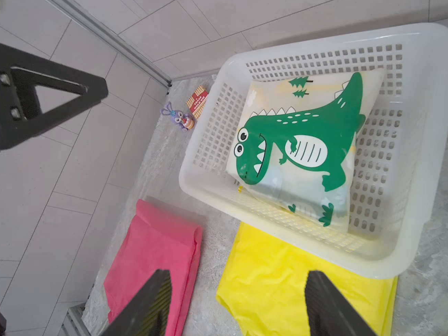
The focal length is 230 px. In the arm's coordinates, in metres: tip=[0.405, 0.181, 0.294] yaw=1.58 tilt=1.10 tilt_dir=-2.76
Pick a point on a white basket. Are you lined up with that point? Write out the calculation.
White basket: at (403, 134)
Spot straight below the gripper: (367, 283)
Error right in the picture: about 0.088 m
Error up in the picture: about 0.172 m
Picture right, in the arm's axes = (cos(yaw), sin(yaw)) = (cos(1.58), sin(1.58)) = (-0.009, 1.000)
Picture up, in the arm's axes = (-sin(yaw), cos(yaw)) = (-1.000, -0.009)
Move = error right * picture right + error up * picture up = 0.088 * (-0.009, 1.000) + 0.172 * (-1.000, -0.009) = (-0.173, 0.086) m
New position = tip + move = (0.405, 0.181) + (-0.173, 0.086) = (0.232, 0.267) m
Length of the move = sqrt((-0.173)^2 + 0.086^2) = 0.193 m
Lined up (within 0.02 m)? 0.193 >= 0.02, so no
